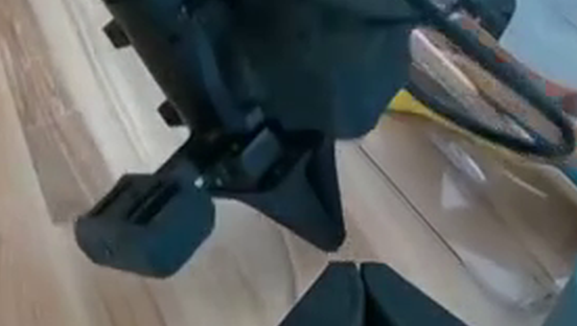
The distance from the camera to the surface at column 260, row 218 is 14.3 inches.
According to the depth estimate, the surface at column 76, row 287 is 11.8 inches from the camera.
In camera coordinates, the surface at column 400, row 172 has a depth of 16.9 inches.
